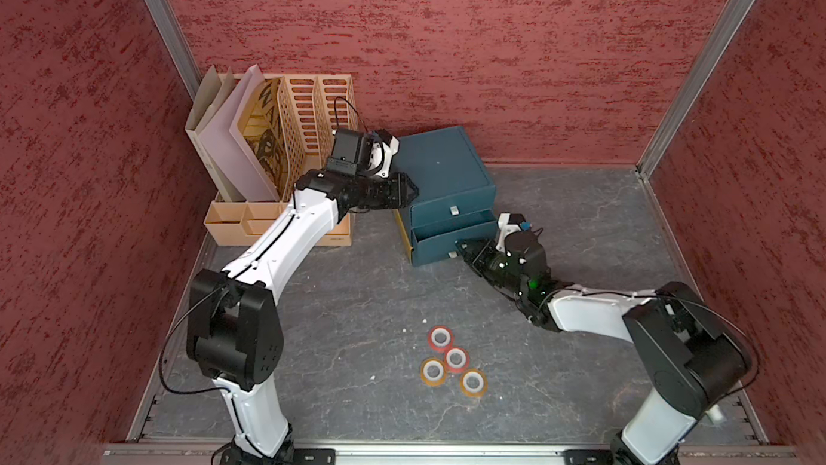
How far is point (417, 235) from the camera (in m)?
0.909
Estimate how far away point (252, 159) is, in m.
0.945
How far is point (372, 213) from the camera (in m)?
1.124
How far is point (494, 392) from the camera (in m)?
0.846
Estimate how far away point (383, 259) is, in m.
1.043
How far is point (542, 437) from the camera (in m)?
0.797
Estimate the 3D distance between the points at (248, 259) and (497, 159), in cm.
88.6
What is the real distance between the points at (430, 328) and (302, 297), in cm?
29.9
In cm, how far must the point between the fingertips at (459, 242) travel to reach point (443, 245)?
4.2
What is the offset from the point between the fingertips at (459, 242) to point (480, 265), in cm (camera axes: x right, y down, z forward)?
3.2, 3.5, -9.5
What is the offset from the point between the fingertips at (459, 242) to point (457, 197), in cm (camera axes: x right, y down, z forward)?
-1.0, -9.6, -5.9
